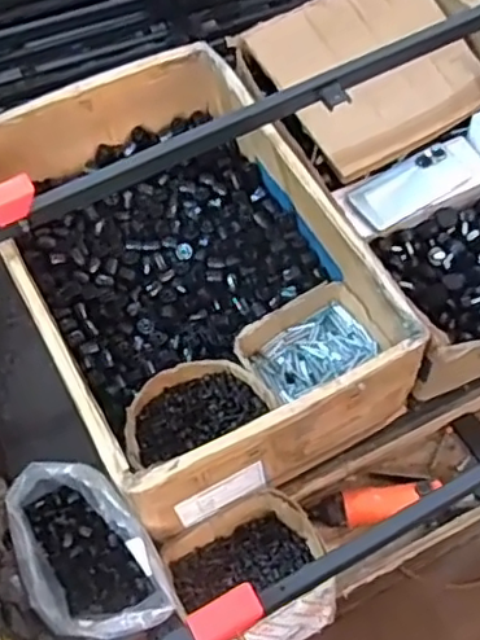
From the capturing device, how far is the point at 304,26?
1061 mm

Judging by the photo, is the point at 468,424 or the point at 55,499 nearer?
the point at 55,499

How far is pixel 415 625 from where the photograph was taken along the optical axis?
1365 mm

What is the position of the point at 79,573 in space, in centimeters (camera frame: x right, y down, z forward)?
(-17.0, 27.2, 81.8)

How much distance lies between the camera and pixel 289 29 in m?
1.058

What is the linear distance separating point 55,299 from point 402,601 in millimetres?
864

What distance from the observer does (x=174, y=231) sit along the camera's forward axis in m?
1.012

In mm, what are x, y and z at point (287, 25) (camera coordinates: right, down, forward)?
(67, -403, 1061)

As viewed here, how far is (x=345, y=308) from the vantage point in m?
0.924

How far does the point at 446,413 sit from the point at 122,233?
1.557ft

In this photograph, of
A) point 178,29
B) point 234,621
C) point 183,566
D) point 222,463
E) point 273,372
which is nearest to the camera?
point 234,621

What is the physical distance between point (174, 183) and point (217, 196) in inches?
2.65

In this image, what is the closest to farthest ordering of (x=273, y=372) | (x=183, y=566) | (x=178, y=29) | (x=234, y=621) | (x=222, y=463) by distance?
(x=234, y=621) < (x=222, y=463) < (x=183, y=566) < (x=273, y=372) < (x=178, y=29)

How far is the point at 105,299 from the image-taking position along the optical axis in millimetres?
978

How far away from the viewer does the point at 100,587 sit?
2.675 ft

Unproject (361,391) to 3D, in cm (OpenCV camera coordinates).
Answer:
(12.5, 7.5, 77.7)

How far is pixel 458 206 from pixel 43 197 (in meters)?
0.540

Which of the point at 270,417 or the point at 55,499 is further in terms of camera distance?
the point at 55,499

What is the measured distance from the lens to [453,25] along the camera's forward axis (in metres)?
1.025

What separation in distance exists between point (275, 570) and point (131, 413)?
23.3cm

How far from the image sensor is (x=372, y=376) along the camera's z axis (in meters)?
0.767

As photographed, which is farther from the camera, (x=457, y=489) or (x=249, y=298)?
(x=249, y=298)

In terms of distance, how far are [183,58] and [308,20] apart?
7.36 inches
